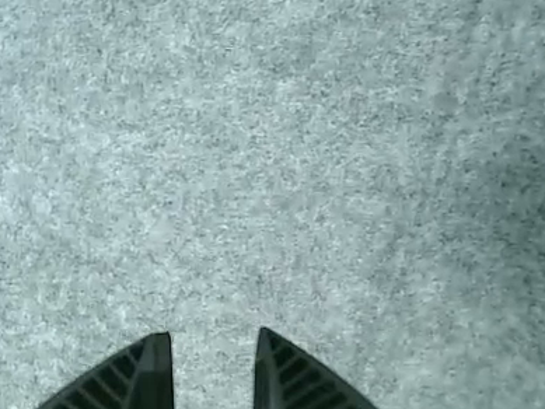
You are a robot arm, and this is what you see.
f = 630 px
Query: Could you estimate how far the spot at (489, 9) is from the camera? Reply in plain English.
Result: Close to 23.3 centimeters.
Query: Measure the straight-line distance from the spot at (531, 107) to the spot at (489, 9). Reply in plain English.
Result: It's about 3.7 centimeters.
Query: Report the depth value at the spot at (74, 136). Reply in plain English.
Result: About 27.7 centimeters from the camera.
